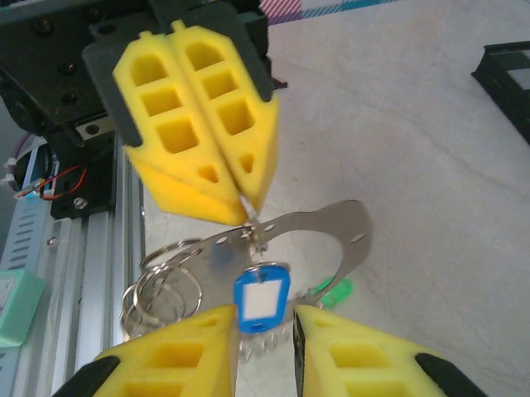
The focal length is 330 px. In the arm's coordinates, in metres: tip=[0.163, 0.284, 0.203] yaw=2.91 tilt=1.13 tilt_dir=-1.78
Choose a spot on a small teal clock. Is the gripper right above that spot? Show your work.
Small teal clock: pixel (21, 287)
Going straight down, the gripper lands: below the picture
Offset right in the picture: about -0.223 m
Offset up in the picture: about 0.086 m
Picture right, in the arm's axes = (cos(yaw), sin(yaw)) = (cos(2.91), sin(2.91)) = (-0.973, 0.230)
Picture up, in the arm's axes = (-sin(yaw), cos(yaw)) = (-0.230, -0.973)
Move = offset right * picture right + offset up * picture up = -0.223 * (-0.973, 0.230) + 0.086 * (-0.230, -0.973) = (0.197, -0.135) m
Goal = tip + move = (0.163, 0.284) + (0.197, -0.135) = (0.360, 0.149) m
Distance to move = sqrt(0.197^2 + (-0.135)^2) = 0.239 m
Lined up (within 0.02 m)? 0.239 >= 0.02, so no
